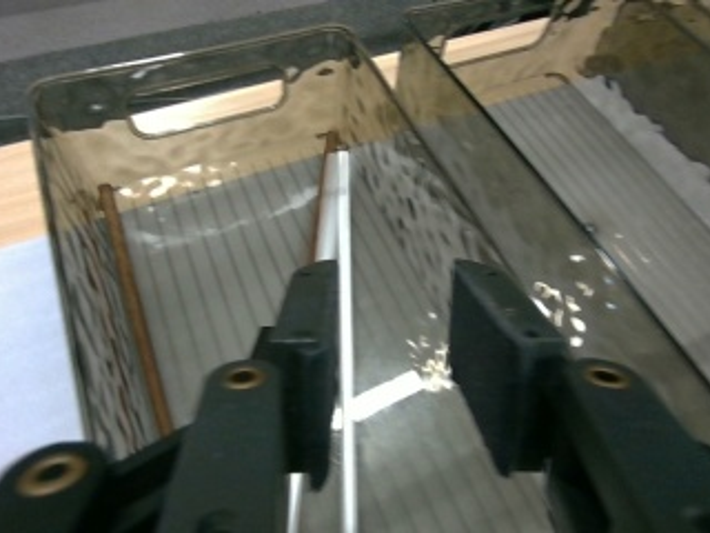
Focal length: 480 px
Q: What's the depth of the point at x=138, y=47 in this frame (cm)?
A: It's roughly 136 centimetres from the lens.
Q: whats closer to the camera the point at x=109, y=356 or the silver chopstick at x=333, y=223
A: Looks like the point at x=109, y=356.
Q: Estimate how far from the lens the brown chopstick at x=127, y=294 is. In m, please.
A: 0.24 metres.
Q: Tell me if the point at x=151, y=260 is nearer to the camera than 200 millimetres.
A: nope
